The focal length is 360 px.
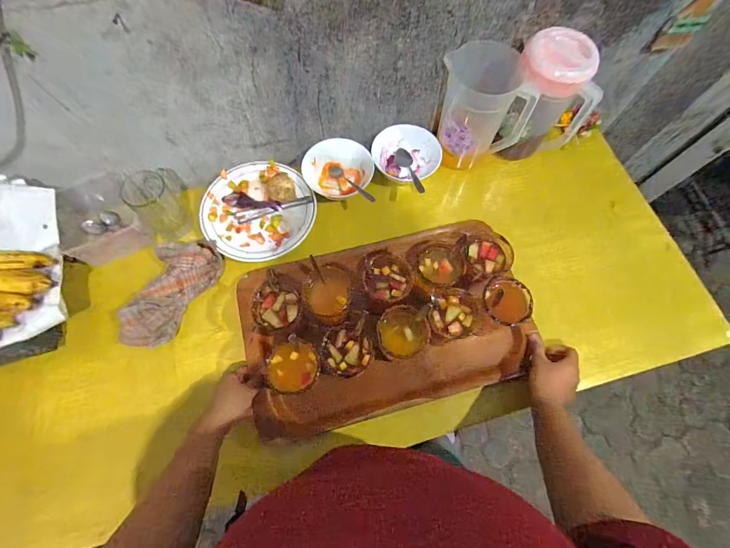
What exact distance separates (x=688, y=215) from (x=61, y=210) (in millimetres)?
2203

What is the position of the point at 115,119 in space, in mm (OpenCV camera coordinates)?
(-405, -250, 589)

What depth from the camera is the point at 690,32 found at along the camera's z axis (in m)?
0.757

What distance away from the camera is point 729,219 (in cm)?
142.6

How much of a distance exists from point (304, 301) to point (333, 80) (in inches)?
15.47

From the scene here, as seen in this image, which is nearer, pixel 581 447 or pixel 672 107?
pixel 581 447

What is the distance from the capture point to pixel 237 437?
548 mm

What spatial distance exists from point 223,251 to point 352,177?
30.8 cm

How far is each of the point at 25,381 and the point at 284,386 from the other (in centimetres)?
48.5

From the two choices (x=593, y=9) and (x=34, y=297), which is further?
(x=593, y=9)

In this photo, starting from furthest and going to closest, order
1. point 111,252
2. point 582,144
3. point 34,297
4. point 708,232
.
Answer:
point 708,232 > point 582,144 > point 111,252 > point 34,297

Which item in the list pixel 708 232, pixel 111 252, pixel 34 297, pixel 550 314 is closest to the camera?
pixel 34 297

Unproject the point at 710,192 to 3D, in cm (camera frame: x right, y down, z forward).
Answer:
(141.4, -33.1, 147.9)

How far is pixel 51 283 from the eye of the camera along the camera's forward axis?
56.6 cm

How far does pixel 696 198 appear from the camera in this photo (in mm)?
1551

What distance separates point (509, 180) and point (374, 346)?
536 mm

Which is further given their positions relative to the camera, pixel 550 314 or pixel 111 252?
pixel 550 314

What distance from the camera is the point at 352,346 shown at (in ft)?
1.821

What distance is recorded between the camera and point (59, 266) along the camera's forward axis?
60.1cm

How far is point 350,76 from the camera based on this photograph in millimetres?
636

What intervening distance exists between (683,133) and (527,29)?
703 mm

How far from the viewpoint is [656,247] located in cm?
72.6

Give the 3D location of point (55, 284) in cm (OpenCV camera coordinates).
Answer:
(-48.7, 1.7, 57.1)
